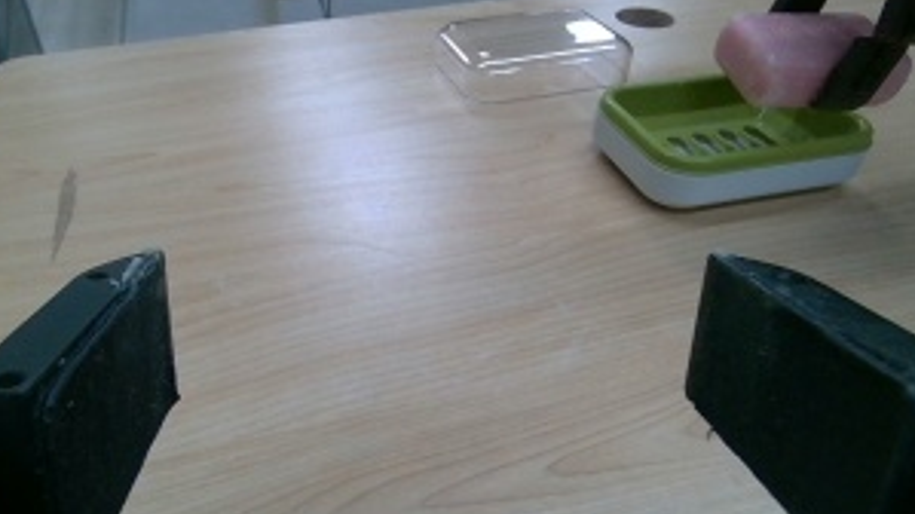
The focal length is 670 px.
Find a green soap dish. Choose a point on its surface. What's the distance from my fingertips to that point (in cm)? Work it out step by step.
Where the fingertips would meet: pixel (423, 290), depth ≈ 11.2 cm
Green soap dish: pixel (708, 136), depth ≈ 39.8 cm
Ahead = object depth − fingertip depth = 39.8 − 11.2 = 28.6 cm
Right of the fingertips ≈ 19.7 cm
Down from the fingertips ≈ -8.8 cm
Straight-line distance = √(ahead² + right² + down²) = √(28.6² + 19.7² + (-8.8)²) = 35.8 cm
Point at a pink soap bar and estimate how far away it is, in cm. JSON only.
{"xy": [781, 50], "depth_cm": 32.5}
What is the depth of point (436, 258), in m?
0.342
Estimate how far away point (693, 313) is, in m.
0.306
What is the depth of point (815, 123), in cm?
38.5
